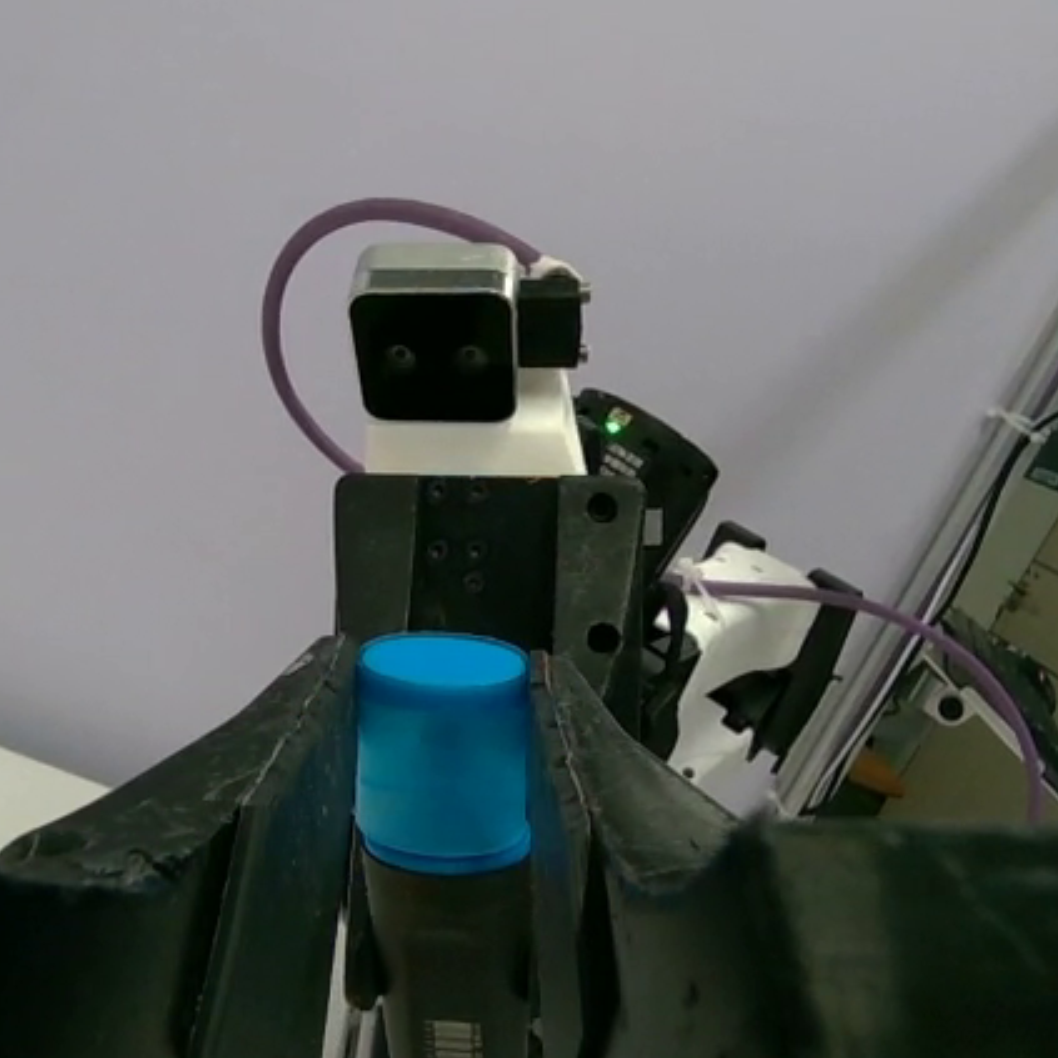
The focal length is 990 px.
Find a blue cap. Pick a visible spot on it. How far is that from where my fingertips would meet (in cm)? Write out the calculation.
Where the fingertips would meet: at (440, 674), depth ≈ 14.9 cm
Blue cap: at (443, 699), depth ≈ 13.4 cm
Ahead = object depth − fingertip depth = 13.4 − 14.9 = -1.5 cm
Right of the fingertips ≈ 0.1 cm
Down from the fingertips ≈ 0.2 cm
Total distance = √(ahead² + right² + down²) = √((-1.5)² + 0.1² + 0.2²) = 1.5 cm
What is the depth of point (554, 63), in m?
0.68
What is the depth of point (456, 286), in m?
0.24
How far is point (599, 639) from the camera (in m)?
0.23
